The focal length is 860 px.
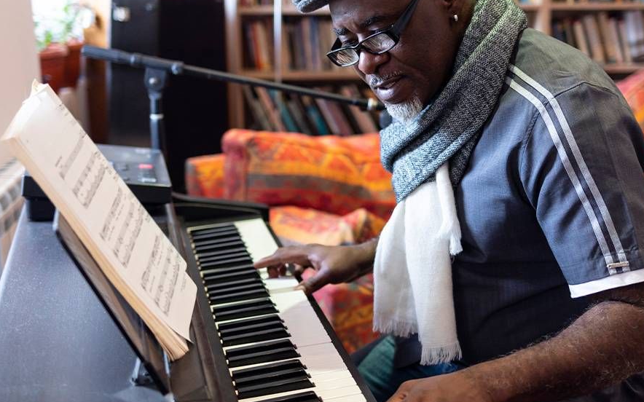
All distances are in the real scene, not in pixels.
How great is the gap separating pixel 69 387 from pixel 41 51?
7.73 ft

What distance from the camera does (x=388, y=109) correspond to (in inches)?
53.1

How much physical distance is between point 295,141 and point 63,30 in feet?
4.09

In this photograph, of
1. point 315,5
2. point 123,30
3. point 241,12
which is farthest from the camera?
point 241,12

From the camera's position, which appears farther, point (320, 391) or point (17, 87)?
point (17, 87)

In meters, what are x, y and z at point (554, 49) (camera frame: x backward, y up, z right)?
(-1.22, 0.22, 0.34)

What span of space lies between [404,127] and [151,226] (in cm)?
42

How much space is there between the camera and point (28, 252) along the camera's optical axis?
4.78ft

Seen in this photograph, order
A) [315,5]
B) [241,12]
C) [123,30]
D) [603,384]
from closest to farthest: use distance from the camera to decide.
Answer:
[603,384] → [315,5] → [123,30] → [241,12]

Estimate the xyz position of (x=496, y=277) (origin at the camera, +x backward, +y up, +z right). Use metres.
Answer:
(-1.27, -0.12, 0.26)

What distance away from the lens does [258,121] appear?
4568mm

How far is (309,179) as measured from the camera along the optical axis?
112 inches

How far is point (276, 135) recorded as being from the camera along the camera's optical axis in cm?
287

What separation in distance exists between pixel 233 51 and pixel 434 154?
11.0 ft

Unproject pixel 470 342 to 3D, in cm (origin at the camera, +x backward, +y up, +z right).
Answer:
(-133, -22, 23)

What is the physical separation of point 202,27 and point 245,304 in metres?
2.78

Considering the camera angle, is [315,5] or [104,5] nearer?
[315,5]

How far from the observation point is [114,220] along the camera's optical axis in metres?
1.10

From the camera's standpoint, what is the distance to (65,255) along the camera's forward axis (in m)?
1.44

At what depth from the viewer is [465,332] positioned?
1330mm

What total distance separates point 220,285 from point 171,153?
265 cm

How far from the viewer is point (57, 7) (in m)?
3.60

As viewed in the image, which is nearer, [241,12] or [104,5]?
[104,5]
